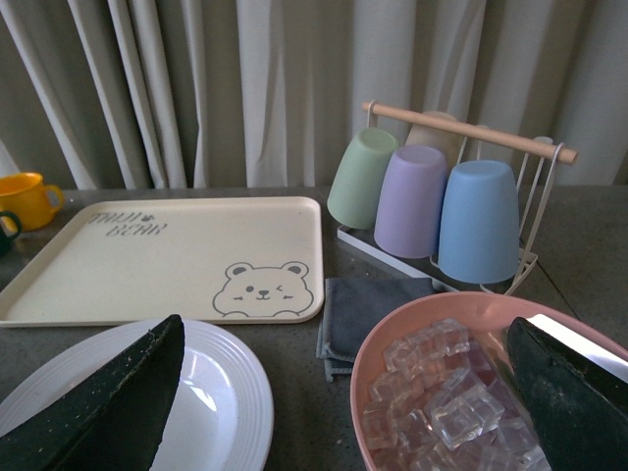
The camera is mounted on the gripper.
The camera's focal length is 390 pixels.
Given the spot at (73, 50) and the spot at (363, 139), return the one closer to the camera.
spot at (363, 139)
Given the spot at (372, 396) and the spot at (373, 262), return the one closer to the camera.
spot at (372, 396)
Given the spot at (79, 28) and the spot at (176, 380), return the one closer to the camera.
spot at (176, 380)
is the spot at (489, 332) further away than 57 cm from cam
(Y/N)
N.
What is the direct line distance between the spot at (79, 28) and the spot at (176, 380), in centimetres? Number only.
62.5
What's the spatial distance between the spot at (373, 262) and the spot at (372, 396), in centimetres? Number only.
24.4
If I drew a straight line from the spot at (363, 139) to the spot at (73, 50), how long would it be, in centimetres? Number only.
48.6
